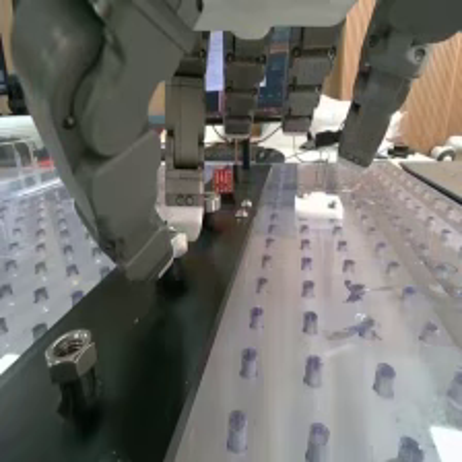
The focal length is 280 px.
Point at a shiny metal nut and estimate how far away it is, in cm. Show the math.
Pixel: (73, 355)
Edge pixels: (66, 334), (77, 378)
Size in pixels = √((77 - 66)² + (378 - 334)²) = 45 px
Physical size ≈ 1.3 cm
Depth = focal length · physical size / size in pixels = 280 · 1.3 / 45 = 8.1 cm
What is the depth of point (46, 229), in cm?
24.7
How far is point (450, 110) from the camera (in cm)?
220.9
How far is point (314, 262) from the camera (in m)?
0.171
